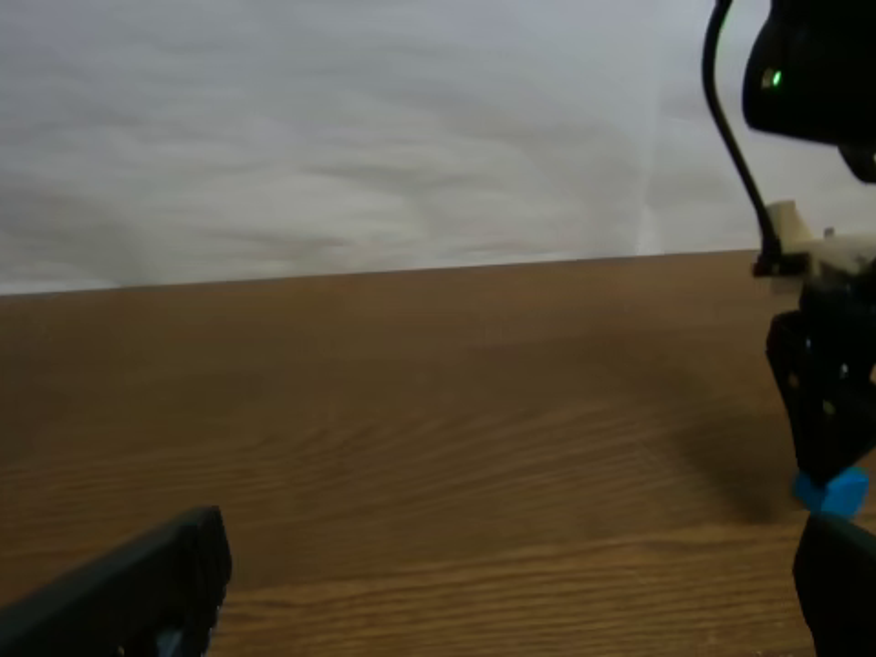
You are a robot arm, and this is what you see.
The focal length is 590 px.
the blue cube at <836, 499> offset from the fingertips along pointing direction = 191 mm
the blue cube at <836, 499> left/right of gripper = right
